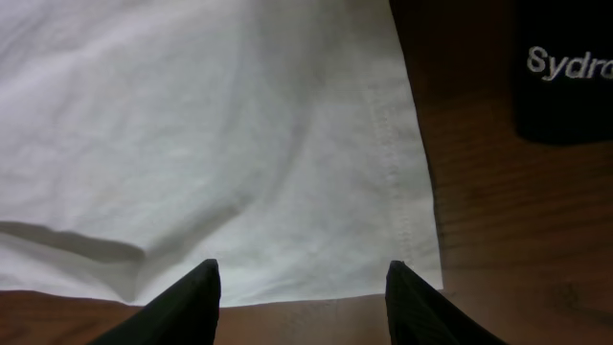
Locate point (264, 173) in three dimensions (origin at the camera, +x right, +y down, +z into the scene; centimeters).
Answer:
(-2.1, 0.2, 17.1)

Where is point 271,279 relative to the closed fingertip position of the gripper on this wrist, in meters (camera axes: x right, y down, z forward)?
(-0.020, 0.035, 0.105)

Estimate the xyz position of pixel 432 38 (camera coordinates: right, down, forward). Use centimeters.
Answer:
(5.5, -5.6, 13.2)

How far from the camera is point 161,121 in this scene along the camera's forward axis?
170 mm

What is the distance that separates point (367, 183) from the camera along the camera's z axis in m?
0.163

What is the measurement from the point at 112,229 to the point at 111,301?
2.82 inches

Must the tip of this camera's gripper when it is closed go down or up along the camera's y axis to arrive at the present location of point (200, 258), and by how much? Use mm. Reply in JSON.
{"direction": "down", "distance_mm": 22}

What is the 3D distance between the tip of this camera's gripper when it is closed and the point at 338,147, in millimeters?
81

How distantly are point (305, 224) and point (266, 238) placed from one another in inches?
1.04

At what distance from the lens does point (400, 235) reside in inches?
6.72

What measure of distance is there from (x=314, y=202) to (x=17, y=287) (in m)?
0.266

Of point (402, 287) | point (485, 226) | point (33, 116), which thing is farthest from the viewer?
point (33, 116)

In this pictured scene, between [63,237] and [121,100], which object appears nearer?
[121,100]

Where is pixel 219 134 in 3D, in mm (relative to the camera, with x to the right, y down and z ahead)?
(-45, -20, 167)

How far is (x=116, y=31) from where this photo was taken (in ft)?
0.509

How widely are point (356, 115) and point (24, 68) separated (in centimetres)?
18.6

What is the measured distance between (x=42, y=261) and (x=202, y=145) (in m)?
0.177

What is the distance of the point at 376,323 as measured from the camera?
0.198 m

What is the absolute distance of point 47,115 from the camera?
0.182 meters

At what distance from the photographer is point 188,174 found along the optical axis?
0.181 m

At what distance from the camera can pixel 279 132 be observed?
0.527 feet

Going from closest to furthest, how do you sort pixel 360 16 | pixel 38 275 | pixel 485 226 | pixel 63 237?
pixel 360 16 → pixel 485 226 → pixel 63 237 → pixel 38 275

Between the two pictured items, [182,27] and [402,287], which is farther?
[182,27]

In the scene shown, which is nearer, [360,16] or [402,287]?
[402,287]

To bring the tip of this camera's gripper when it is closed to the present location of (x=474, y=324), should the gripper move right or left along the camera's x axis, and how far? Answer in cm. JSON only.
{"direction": "right", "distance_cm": 3.4}

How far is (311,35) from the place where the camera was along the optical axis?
140mm

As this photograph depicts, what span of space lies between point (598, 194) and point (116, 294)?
305 millimetres
